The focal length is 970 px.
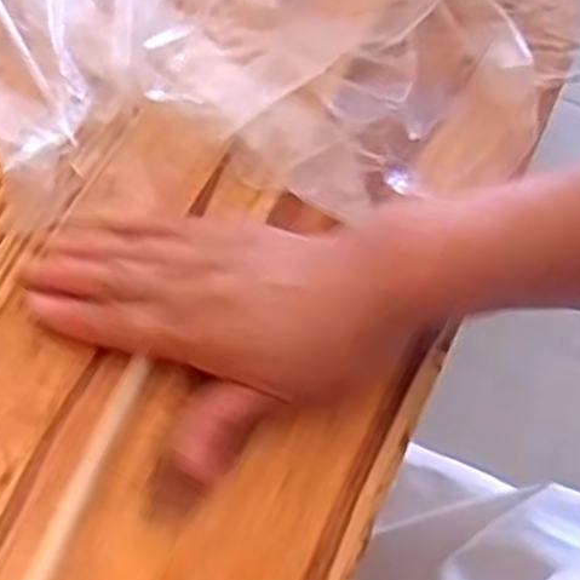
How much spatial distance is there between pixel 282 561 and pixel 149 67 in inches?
9.33

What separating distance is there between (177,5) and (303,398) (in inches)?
8.68

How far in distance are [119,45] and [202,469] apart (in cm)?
21.4

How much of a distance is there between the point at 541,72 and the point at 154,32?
19.4cm

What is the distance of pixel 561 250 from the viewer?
395 mm

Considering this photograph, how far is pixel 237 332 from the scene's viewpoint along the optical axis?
39.8 cm

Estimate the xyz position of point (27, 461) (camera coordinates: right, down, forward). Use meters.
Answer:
(-0.109, 0.071, 0.401)

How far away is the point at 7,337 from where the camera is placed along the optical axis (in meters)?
0.423

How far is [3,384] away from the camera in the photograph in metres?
0.413

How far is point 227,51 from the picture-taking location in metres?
0.478

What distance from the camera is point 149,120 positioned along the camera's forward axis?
0.461m

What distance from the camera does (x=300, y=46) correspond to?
47.9 centimetres

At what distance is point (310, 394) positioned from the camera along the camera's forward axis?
39.6 centimetres

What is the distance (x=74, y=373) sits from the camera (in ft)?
1.371

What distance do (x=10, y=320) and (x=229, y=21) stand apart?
19.0 cm

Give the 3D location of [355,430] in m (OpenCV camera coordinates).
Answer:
(0.025, 0.056, 0.410)

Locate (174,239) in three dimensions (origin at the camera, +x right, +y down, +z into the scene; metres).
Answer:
(-0.052, -0.023, 0.432)
